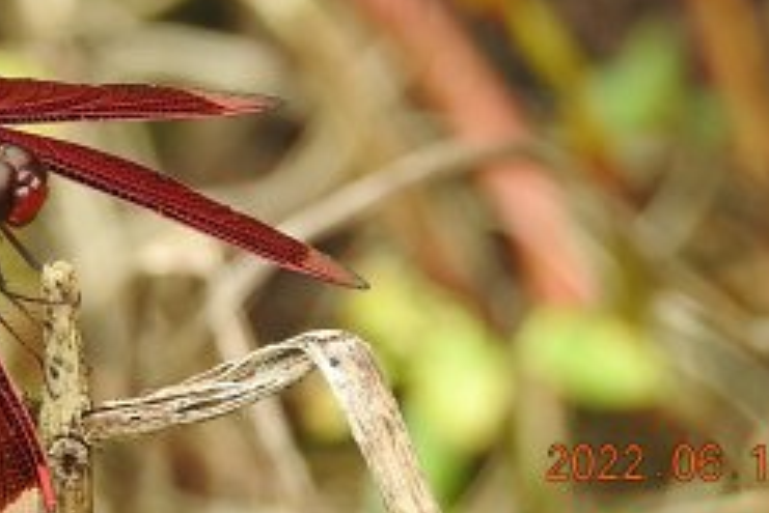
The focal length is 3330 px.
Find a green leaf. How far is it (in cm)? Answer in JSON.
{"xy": [593, 359], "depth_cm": 30.1}
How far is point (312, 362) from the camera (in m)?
0.193
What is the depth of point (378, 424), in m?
0.192
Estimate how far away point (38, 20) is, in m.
0.347
